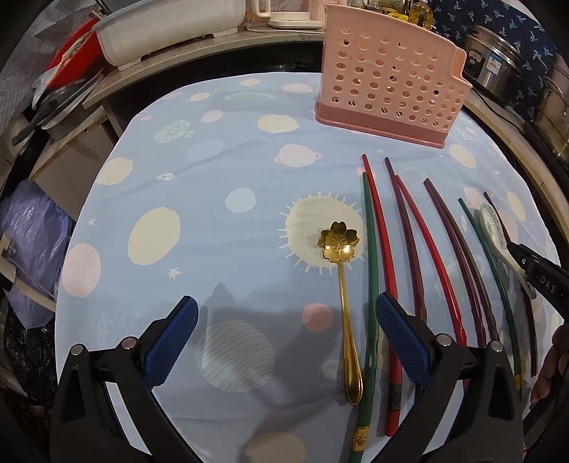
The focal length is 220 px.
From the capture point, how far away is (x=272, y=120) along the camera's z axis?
0.238m

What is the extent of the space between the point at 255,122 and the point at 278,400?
0.267 meters

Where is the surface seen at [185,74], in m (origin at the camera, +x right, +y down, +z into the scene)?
(-0.237, -0.373, 0.382)

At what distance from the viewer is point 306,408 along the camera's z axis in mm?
98

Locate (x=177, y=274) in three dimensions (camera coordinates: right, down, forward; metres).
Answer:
(-0.077, 0.031, 0.141)

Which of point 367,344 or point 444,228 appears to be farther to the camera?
point 444,228

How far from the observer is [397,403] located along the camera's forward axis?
0.094 m

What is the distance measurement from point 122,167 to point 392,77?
1.053ft

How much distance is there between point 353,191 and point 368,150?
6.8 cm

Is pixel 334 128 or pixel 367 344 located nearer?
pixel 367 344

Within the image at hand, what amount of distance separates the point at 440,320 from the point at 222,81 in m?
0.454

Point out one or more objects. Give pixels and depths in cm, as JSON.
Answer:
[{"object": "pink holder", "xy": [388, 89], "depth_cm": 18.5}, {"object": "gold flower spoon", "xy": [341, 281], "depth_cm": 14.1}]

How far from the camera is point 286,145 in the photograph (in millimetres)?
211

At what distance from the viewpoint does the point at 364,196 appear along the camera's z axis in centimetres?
17.8

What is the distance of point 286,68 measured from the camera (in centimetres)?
54.6

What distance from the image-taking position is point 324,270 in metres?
0.145

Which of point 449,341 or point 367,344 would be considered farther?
point 367,344

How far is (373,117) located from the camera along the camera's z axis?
0.715 ft
